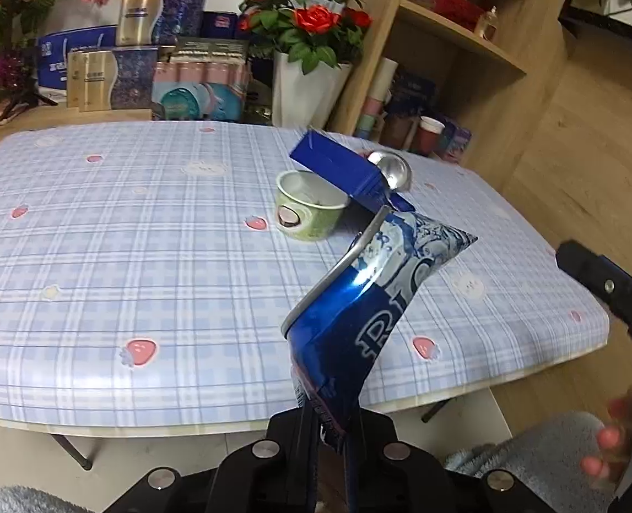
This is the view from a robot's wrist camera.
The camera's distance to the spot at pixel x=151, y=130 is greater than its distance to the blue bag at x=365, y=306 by 47.5 centimeters.
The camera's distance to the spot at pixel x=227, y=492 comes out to 5.7 centimeters.
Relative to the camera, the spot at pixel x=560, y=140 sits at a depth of 71.3 centimeters.
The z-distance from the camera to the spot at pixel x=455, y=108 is 95.7 centimeters.
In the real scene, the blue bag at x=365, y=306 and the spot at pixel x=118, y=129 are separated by 65.7 centimeters, point to point.
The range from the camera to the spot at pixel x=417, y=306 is 35.4 centimeters.
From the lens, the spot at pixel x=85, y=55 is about 58.2 centimeters away.
